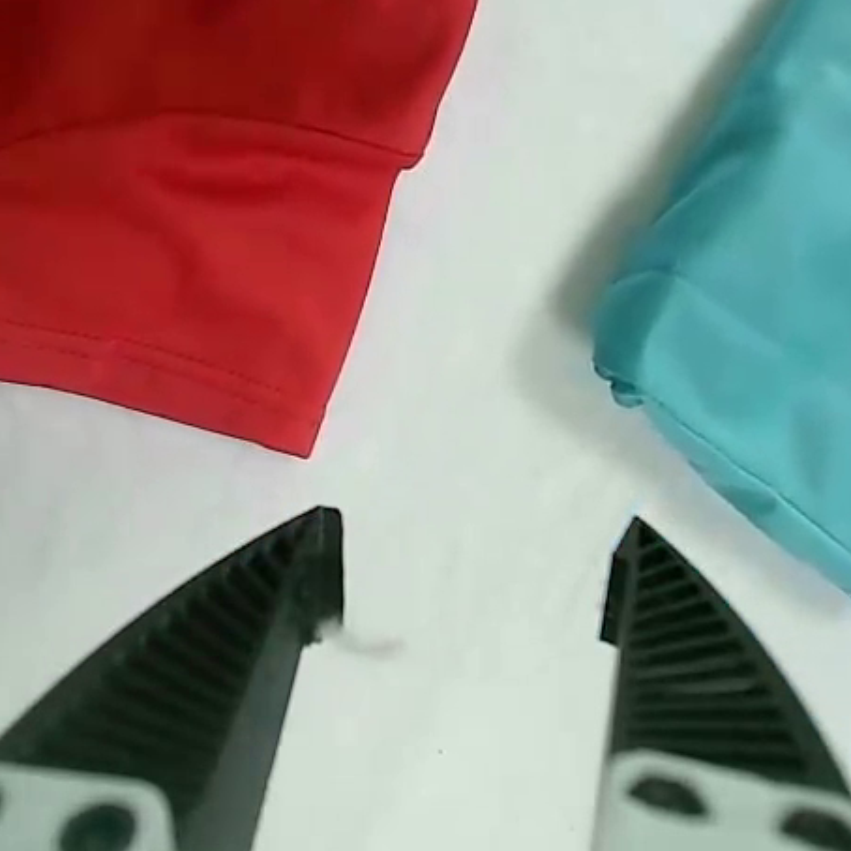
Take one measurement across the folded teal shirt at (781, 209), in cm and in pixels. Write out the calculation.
Physical size ≈ 14.8 cm
Edge pixels: (781, 4), (781, 544)
Size in pixels = 544 − 4 = 540 px
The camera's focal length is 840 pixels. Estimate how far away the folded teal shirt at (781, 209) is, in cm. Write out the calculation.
Distance from the camera = focal length × physical size / size in pixels = 840 × 14.8 / 540 = 23.0 cm
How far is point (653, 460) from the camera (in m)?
0.257
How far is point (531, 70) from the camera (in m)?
0.232
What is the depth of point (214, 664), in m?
0.099
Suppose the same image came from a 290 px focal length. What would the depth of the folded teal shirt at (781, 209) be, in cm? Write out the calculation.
Distance from the camera = focal length × physical size / size in pixels = 290 × 14.8 / 540 = 7.9 cm
